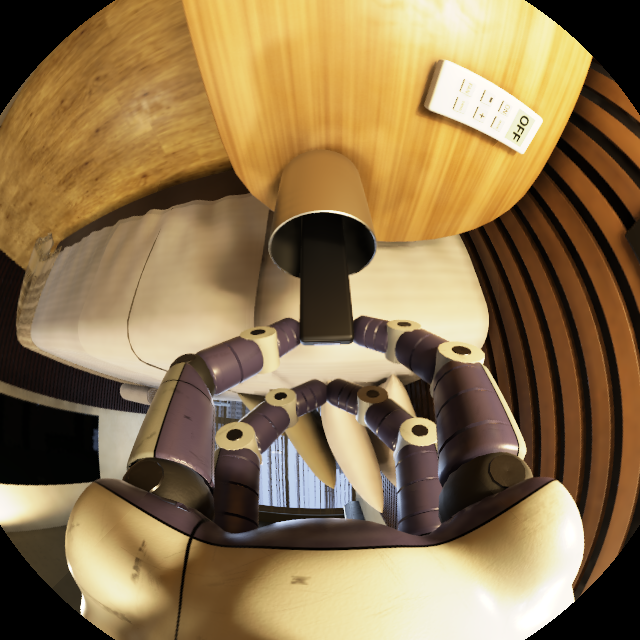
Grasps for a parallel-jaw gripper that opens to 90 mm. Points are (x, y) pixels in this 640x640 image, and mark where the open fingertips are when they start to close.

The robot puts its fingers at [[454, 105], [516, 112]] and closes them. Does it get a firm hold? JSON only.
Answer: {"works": false, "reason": "too_narrow"}

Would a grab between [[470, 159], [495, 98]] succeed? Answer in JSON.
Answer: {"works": false, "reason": "finger_hits_object"}

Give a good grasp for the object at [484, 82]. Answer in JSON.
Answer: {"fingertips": [[473, 136], [499, 78]]}

